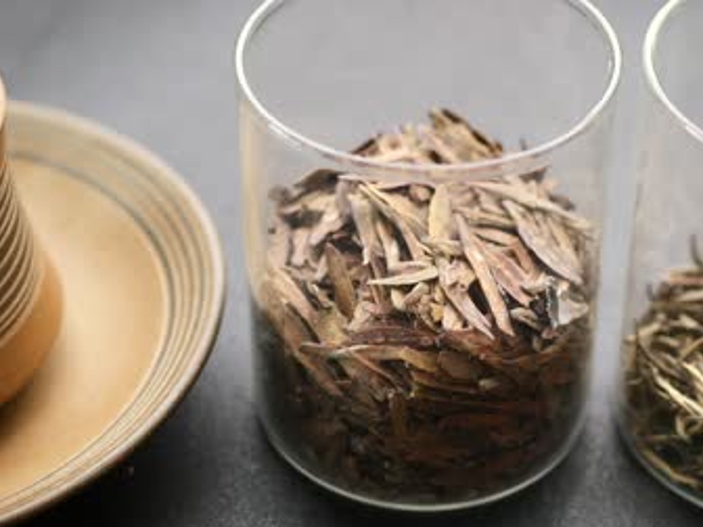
In camera coordinates, the loose leaf tea pile at (x=427, y=321) has a depth of 18 inches.
